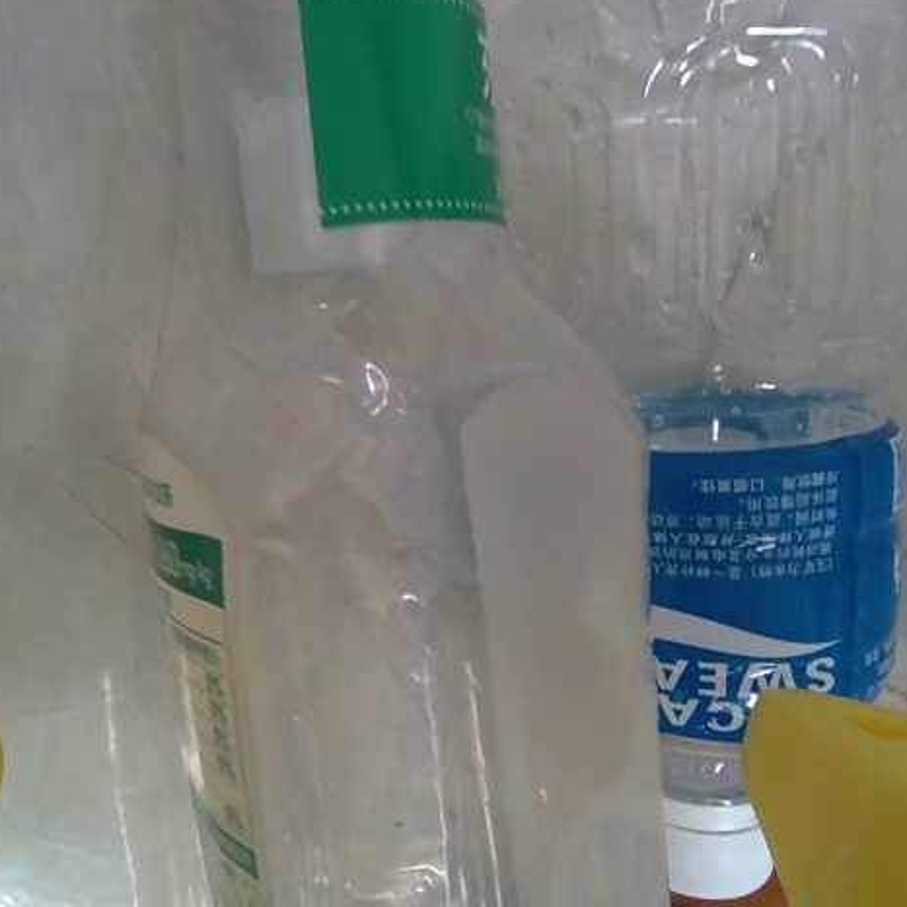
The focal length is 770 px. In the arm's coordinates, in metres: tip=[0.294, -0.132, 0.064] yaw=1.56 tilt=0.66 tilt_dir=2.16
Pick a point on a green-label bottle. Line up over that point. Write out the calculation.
Green-label bottle: pixel (396, 460)
Going straight down, the gripper lands at: (371, 731)
Error right in the picture ≈ -0.002 m
Error up in the picture ≈ 0.034 m
Picture right, in the arm's axes = (cos(yaw), sin(yaw)) = (cos(1.56), sin(1.56)) = (0.011, 1.000)
Picture up, in the arm's axes = (-sin(yaw), cos(yaw)) = (-1.000, 0.011)
Move = error right × picture right + error up × picture up = -0.002 × (0.011, 1.000) + 0.034 × (-1.000, 0.011) = (-0.034, -0.002) m
Target = tip + move = (0.294, -0.132) + (-0.034, -0.002) = (0.260, -0.134) m
Distance to move = √((-0.034)² + (-0.002)²) = 0.034 m
Lined up to begin with (within 0.02 m)? 0.034 ≥ 0.02, so no
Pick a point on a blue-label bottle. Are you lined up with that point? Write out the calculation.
Blue-label bottle: pixel (769, 557)
Going straight down, the gripper lands at: (371, 731)
Error right in the picture ≈ 0.057 m
Error up in the picture ≈ 0.017 m
Picture right, in the arm's axes = (cos(yaw), sin(yaw)) = (cos(1.56), sin(1.56)) = (0.011, 1.000)
Picture up, in the arm's axes = (-sin(yaw), cos(yaw)) = (-1.000, 0.011)
Move = error right × picture right + error up × picture up = 0.057 × (0.011, 1.000) + 0.017 × (-1.000, 0.011) = (-0.016, 0.057) m
Target = tip + move = (0.294, -0.132) + (-0.016, 0.057) = (0.278, -0.075) m
Distance to move = √((-0.016)² + 0.057²) = 0.059 m
Lined up (within 0.02 m)? 0.059 ≥ 0.02, so no
